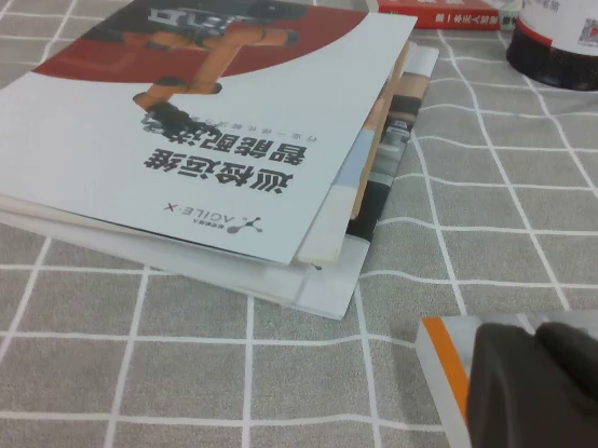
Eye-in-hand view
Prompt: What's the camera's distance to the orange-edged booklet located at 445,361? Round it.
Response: Approx. 25 cm

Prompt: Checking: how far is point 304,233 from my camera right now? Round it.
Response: Approx. 30 cm

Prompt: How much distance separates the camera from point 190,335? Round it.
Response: Approx. 27 cm

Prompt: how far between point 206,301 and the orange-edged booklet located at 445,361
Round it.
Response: Approx. 10 cm

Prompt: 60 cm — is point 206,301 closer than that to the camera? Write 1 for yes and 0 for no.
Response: 1

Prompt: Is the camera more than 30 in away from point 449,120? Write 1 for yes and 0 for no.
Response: 0

